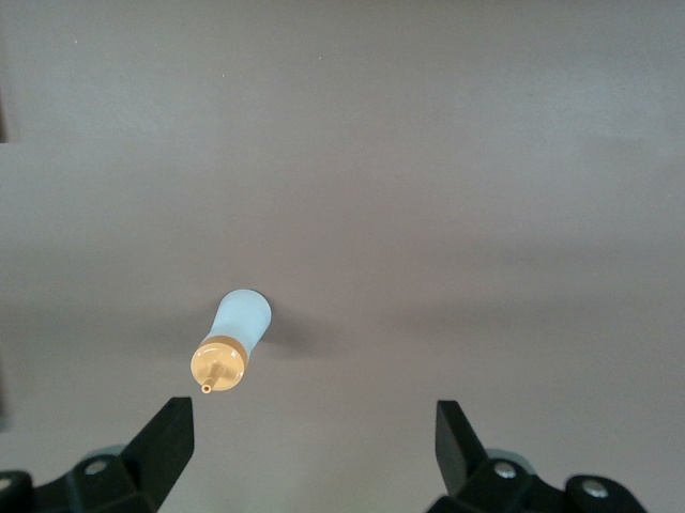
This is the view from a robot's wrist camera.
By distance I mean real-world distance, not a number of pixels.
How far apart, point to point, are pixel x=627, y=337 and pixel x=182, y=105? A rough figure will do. approximately 675 millimetres
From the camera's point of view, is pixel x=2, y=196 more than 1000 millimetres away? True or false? false
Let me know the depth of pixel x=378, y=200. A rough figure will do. approximately 532 millimetres
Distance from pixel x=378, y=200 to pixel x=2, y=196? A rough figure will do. approximately 478 millimetres
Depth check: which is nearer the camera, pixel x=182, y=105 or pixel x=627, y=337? pixel x=182, y=105
